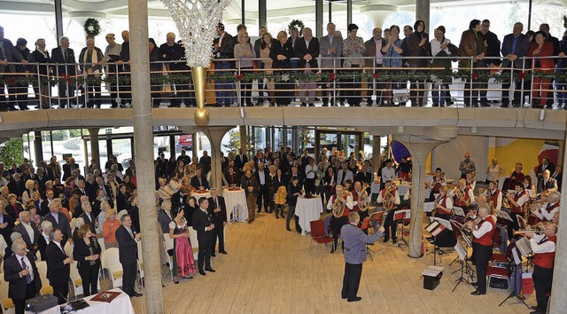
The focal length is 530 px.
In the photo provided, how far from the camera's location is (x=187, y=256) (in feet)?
35.9

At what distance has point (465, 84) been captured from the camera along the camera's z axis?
1276cm

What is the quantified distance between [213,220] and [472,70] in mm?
6594

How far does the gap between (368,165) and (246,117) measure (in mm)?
5518

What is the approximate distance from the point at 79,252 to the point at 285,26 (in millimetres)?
14079

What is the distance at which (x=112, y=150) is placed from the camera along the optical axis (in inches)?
888

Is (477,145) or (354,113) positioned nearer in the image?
(354,113)

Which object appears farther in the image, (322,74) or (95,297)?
(322,74)

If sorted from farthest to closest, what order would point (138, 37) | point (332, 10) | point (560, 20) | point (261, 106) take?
point (332, 10) → point (560, 20) → point (261, 106) → point (138, 37)

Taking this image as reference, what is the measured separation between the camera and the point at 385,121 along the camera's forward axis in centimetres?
1136

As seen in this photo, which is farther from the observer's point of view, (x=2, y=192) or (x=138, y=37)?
(x=2, y=192)

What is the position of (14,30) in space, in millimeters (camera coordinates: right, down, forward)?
(-9353, -4391, 18266)

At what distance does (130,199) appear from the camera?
452 inches

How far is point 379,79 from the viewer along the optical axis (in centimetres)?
1147

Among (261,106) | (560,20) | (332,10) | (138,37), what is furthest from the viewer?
(332,10)

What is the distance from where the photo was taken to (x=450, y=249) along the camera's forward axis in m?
12.9

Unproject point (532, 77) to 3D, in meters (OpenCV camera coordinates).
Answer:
(5.05, -1.61, 10.66)

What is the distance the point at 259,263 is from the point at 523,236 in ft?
18.3

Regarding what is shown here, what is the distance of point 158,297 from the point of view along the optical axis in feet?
28.4

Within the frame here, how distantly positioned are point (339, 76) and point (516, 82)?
157 inches

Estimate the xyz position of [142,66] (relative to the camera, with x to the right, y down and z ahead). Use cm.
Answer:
(-212, -135, 788)

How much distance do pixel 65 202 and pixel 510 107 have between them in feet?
35.1

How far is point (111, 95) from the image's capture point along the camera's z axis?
48.5ft
